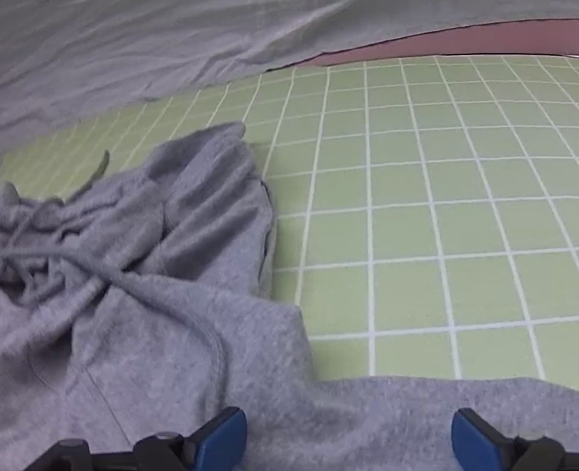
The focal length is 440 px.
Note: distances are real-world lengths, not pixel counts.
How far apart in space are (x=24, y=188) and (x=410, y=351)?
48.7cm

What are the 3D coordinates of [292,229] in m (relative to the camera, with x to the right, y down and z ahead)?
(0.002, -0.004, 0.276)

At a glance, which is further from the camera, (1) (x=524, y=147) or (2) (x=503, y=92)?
(2) (x=503, y=92)

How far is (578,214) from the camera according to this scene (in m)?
0.224

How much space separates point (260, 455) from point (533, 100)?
1.175 ft

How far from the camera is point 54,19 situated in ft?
1.393

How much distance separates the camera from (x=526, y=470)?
0.209ft

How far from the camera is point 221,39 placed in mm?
486

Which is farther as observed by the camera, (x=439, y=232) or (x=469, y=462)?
(x=439, y=232)

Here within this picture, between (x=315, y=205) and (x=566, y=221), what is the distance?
0.160 meters

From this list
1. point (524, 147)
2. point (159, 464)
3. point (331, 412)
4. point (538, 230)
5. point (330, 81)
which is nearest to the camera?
point (159, 464)

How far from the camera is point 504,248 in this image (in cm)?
22.0

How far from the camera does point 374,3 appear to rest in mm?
431

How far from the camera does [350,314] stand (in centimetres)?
21.4

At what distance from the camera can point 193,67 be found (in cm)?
50.4

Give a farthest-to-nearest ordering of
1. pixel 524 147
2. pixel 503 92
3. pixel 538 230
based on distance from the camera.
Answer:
pixel 503 92 → pixel 524 147 → pixel 538 230

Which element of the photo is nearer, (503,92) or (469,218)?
(469,218)

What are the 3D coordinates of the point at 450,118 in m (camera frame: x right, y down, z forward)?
(0.127, -0.098, 0.331)

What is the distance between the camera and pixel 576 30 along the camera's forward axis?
1.293 ft

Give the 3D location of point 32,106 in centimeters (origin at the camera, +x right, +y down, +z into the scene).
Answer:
(-33.2, -17.3, 47.5)

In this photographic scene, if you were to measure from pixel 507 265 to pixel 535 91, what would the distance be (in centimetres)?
22.8

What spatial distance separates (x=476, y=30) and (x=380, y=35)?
0.110m
